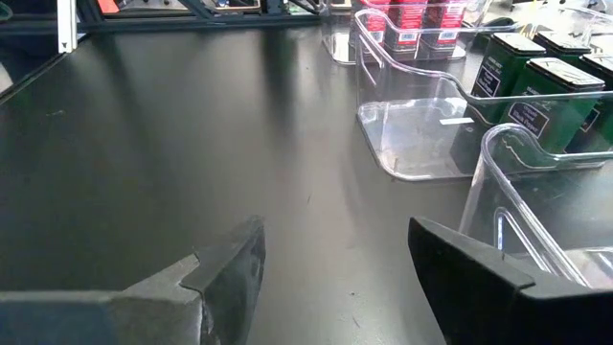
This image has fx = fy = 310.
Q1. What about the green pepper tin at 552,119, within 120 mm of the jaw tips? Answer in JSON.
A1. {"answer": false}

